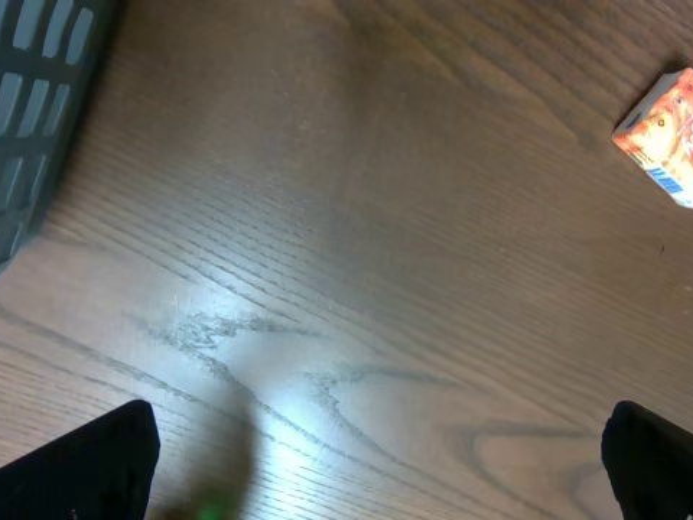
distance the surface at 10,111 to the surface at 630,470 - 23.4 cm
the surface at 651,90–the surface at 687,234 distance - 10.5 cm
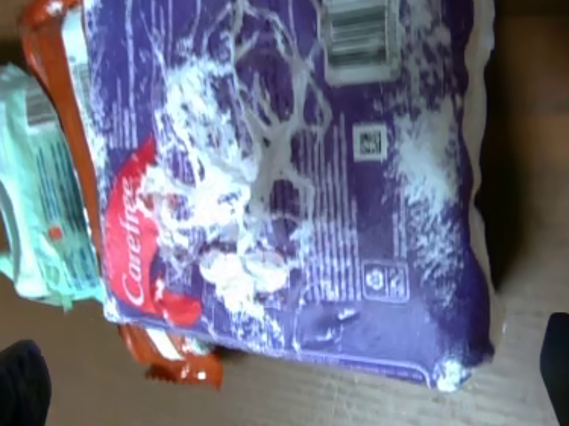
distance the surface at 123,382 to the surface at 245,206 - 17.2 cm
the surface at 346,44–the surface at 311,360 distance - 8.2 cm
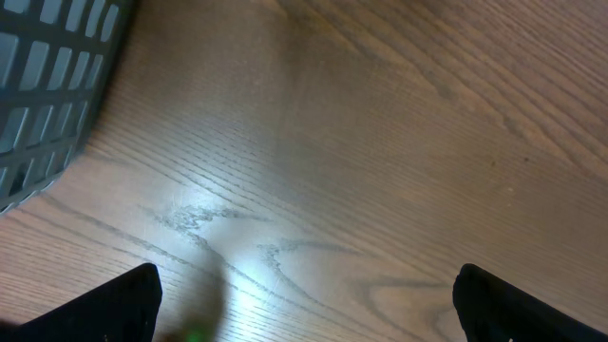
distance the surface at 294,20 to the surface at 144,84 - 14.3 cm
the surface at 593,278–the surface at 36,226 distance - 61.8 cm
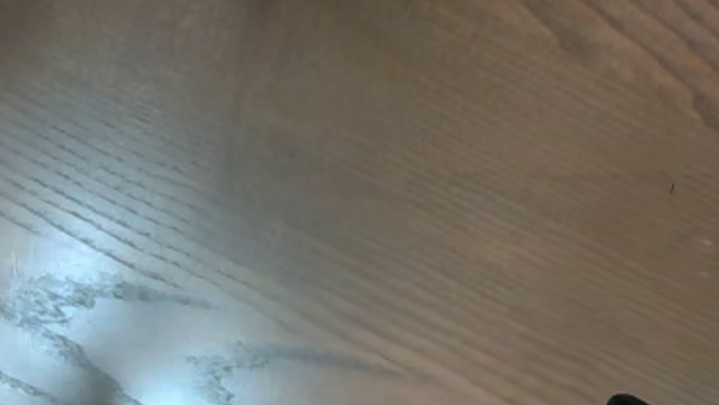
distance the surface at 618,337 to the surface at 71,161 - 29.7 cm
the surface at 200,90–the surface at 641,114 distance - 21.8 cm
